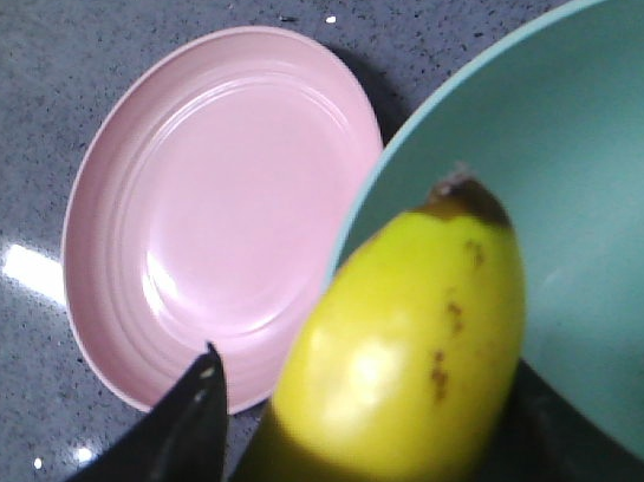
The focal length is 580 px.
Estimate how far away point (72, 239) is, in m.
0.336
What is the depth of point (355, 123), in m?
0.278
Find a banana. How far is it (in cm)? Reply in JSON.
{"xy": [381, 417], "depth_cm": 8.3}
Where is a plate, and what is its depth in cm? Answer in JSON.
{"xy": [223, 173], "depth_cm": 32.3}
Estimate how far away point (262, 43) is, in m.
0.308
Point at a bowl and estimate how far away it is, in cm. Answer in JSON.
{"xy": [578, 117], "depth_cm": 18.8}
